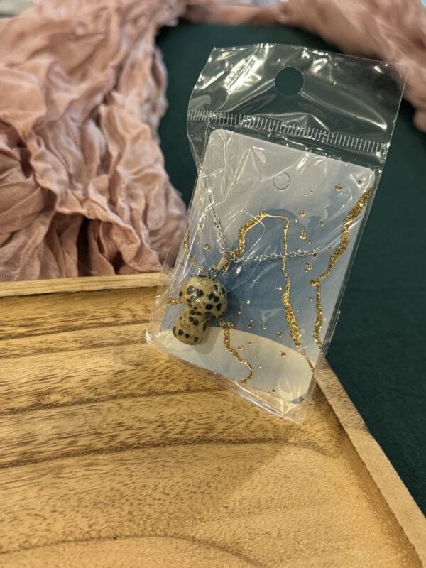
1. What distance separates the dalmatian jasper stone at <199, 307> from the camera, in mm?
roughly 255mm
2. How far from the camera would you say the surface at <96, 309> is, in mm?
roughly 284mm
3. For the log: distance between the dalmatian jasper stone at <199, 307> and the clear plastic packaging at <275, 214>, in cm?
roughly 4.0cm
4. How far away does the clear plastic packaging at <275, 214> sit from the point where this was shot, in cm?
roughly 26.1cm
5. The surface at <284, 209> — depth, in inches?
roughly 10.2in
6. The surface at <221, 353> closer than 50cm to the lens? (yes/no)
yes
